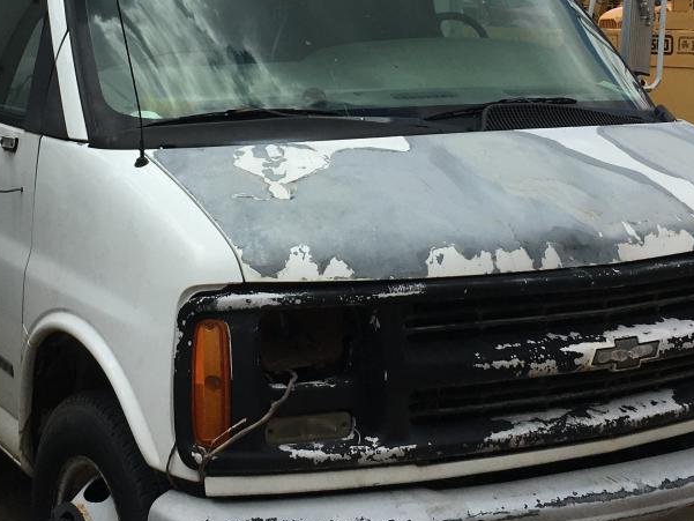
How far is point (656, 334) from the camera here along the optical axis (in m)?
3.25

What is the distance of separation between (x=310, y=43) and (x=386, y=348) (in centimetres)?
115

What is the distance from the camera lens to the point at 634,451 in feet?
10.9

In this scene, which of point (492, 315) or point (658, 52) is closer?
point (492, 315)

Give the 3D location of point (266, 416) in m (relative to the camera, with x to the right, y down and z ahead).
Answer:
(-0.17, 0.32, 2.88)

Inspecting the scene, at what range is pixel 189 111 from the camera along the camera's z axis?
3.45 meters

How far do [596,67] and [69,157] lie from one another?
1.71 metres

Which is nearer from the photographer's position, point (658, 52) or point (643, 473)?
point (643, 473)

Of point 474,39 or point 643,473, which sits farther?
point 474,39

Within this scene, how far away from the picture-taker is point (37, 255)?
3.62m

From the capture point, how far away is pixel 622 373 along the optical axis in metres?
3.25

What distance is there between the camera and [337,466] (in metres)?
2.93

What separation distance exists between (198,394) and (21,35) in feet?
4.95

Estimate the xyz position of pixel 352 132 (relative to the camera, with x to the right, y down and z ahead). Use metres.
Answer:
(0.01, -0.32, 3.45)

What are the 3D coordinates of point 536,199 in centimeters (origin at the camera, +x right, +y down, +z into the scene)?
(44, -15, 323)

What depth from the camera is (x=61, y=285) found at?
136 inches

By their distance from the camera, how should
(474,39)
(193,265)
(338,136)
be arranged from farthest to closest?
(474,39)
(338,136)
(193,265)

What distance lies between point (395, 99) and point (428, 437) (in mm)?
1068

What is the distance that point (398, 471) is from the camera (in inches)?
117

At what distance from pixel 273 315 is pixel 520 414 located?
0.61 m

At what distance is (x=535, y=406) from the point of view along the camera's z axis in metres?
3.14

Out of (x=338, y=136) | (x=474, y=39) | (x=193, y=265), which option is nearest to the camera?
(x=193, y=265)

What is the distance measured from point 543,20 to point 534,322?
1537 millimetres
